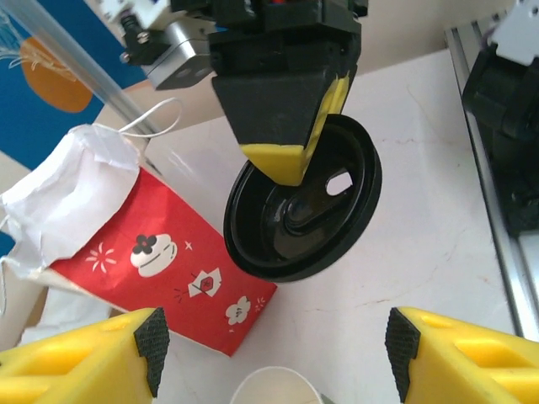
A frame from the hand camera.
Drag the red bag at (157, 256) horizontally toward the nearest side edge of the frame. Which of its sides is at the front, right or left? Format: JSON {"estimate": "left"}
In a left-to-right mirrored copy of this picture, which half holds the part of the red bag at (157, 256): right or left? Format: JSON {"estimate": "right"}
